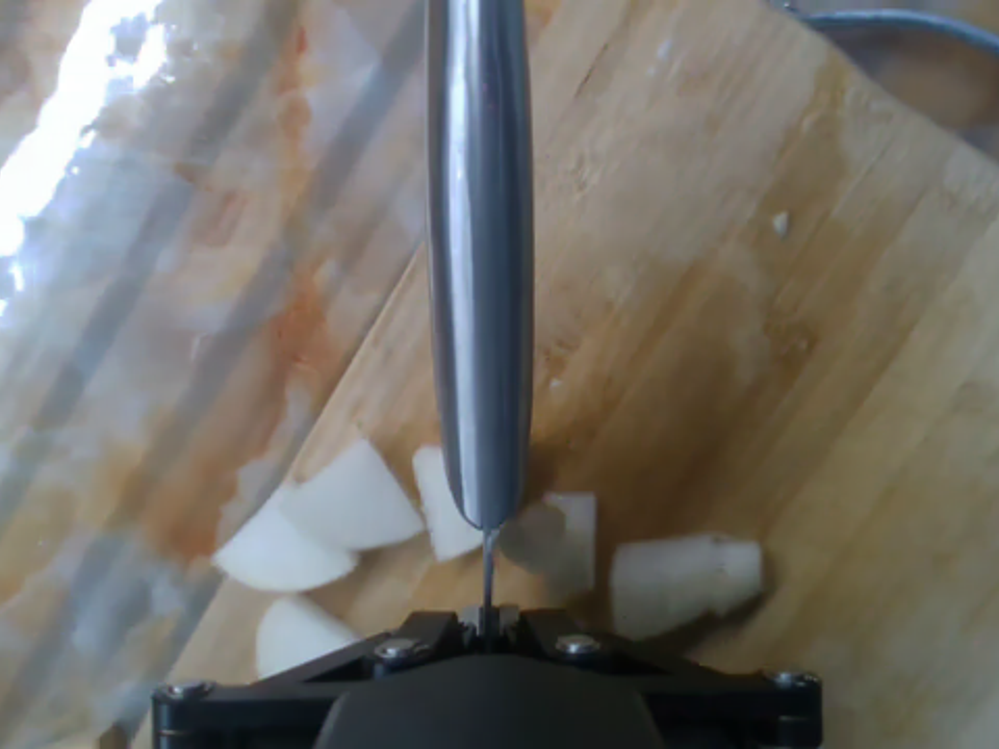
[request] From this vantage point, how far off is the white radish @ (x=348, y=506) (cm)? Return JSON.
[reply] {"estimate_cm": 28.6}
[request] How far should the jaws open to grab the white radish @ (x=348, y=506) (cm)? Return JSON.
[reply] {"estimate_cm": 2.8}
